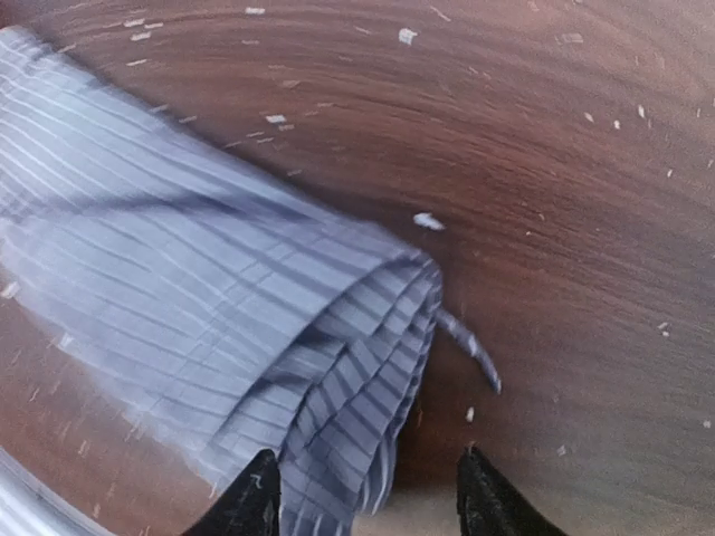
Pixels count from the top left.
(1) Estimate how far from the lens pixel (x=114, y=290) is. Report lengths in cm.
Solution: The camera is 12.1 centimetres from pixel (x=114, y=290).
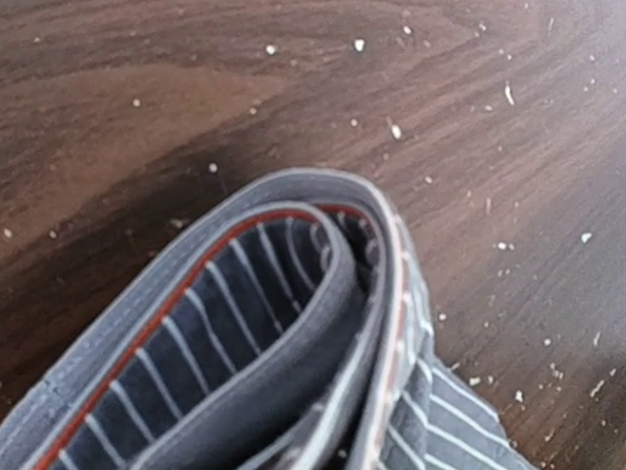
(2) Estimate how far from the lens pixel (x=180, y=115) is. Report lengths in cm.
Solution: The camera is 9.6 centimetres from pixel (x=180, y=115).
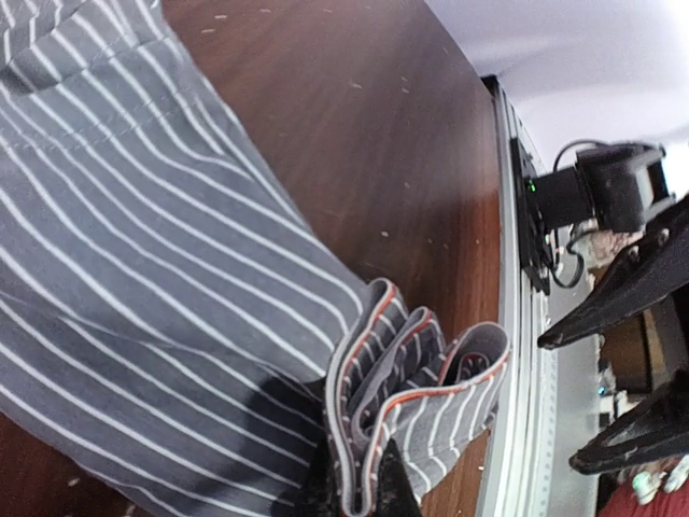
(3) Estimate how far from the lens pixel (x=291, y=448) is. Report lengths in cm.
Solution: The camera is 9.1 centimetres from pixel (x=291, y=448).
